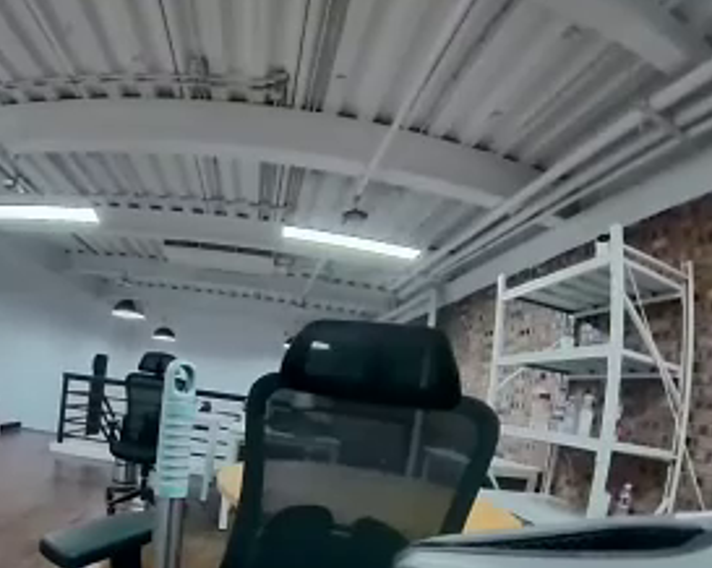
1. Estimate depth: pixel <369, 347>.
75.9 centimetres
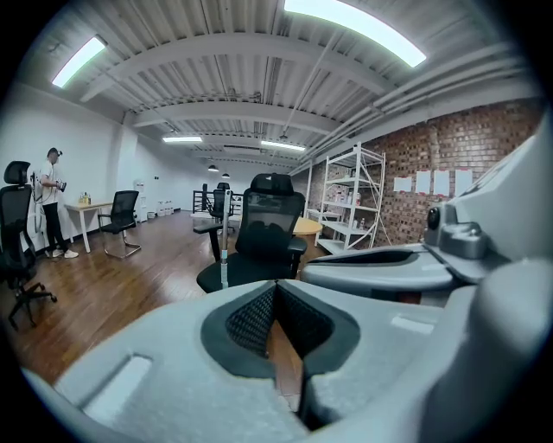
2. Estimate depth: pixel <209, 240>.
243.2 centimetres
